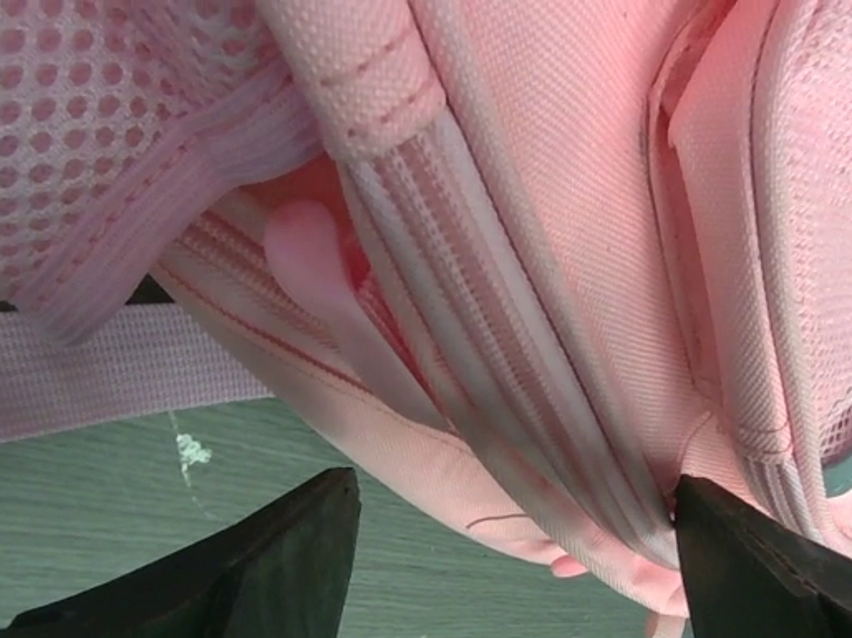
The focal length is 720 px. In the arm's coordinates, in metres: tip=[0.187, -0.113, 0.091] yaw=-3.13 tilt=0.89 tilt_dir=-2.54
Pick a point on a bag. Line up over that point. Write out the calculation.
Bag: at (771, 247)
Where the gripper would land: (510, 487)
Gap right in the picture ~ 0.016 m
Gap up in the picture ~ 0.055 m
Picture right, in the arm's axes = (cos(yaw), sin(yaw)) = (cos(-3.13), sin(-3.13)) = (-1.000, -0.012)
Picture up, in the arm's axes = (-sin(yaw), cos(yaw)) = (0.012, -1.000)
Move = gap right * picture right + gap up * picture up = 0.016 * (-1.000, -0.012) + 0.055 * (0.012, -1.000) = (-0.015, -0.055) m
Target = tip + move = (0.187, -0.113) + (-0.015, -0.055) = (0.172, -0.168) m
Distance to move = sqrt((-0.015)**2 + (-0.055)**2) = 0.057 m
Lined up before the move (within 0.02 m)? 0.057 >= 0.02, so no
